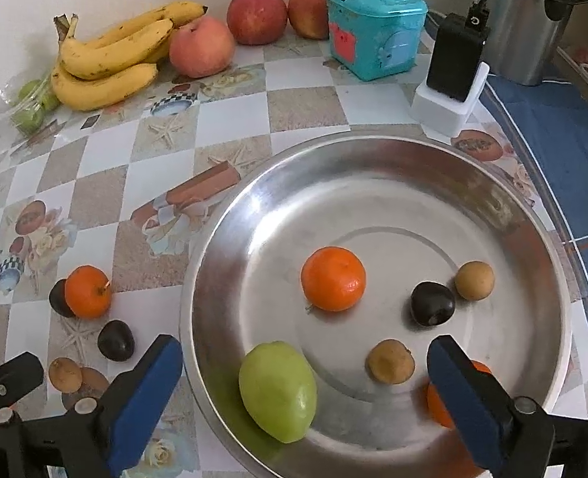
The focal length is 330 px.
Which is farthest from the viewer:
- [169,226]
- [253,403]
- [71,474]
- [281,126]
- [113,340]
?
[281,126]

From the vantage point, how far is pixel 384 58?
26.3 cm

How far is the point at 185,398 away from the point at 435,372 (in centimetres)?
14.8

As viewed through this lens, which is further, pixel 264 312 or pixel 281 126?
pixel 281 126

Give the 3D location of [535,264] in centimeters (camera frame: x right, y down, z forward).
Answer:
(15.7, 1.5, 16.7)

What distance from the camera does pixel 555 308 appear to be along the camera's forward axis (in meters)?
0.146

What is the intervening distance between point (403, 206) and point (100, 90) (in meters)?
0.343

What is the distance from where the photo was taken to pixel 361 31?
0.241 m

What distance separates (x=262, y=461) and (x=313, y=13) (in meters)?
0.402

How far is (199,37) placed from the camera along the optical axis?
272mm

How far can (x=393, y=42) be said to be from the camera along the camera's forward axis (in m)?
0.248

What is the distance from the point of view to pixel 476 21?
0.549 ft

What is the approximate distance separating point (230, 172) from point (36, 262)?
20.4cm

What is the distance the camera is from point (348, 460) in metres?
0.145

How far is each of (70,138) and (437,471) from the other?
448mm

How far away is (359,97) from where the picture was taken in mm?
277

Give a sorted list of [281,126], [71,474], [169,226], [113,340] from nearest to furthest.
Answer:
[71,474], [113,340], [169,226], [281,126]

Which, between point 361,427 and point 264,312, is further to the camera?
point 264,312

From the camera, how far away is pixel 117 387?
7.4cm

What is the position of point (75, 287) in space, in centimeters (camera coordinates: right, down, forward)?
(-14.7, 3.1, 17.9)

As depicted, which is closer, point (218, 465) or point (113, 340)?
point (218, 465)

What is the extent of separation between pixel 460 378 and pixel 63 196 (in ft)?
1.118

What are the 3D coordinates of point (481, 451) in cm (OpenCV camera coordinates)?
(4.9, 5.5, 6.0)
